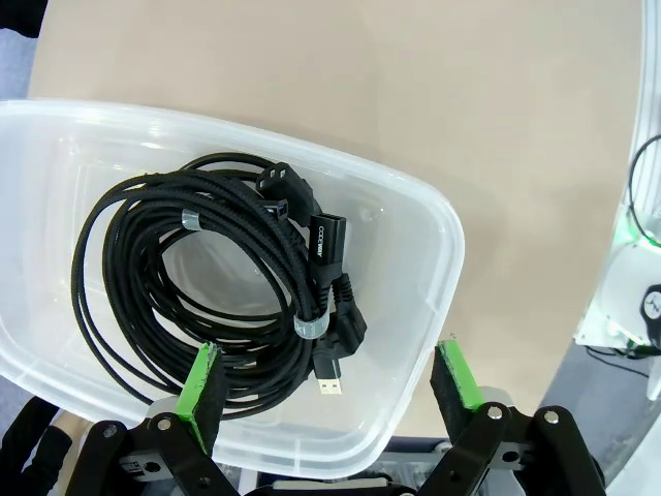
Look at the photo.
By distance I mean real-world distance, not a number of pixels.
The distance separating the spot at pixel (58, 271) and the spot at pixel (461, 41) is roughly 408 millimetres.
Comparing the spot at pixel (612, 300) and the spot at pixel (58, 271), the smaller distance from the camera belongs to the spot at pixel (58, 271).
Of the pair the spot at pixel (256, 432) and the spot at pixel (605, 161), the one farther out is the spot at pixel (605, 161).
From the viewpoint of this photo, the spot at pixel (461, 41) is 258 millimetres away.
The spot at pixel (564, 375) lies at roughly 1431 millimetres from the camera.
